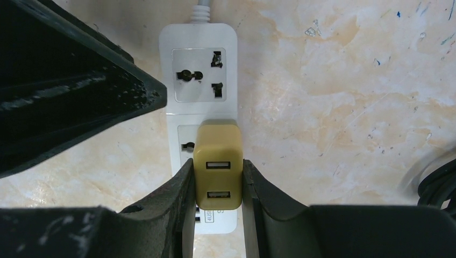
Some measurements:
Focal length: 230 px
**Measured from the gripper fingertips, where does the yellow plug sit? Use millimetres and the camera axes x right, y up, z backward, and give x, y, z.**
(-1, 9, 31)

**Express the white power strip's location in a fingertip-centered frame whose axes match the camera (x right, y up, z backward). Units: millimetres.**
(-14, 73, 6)

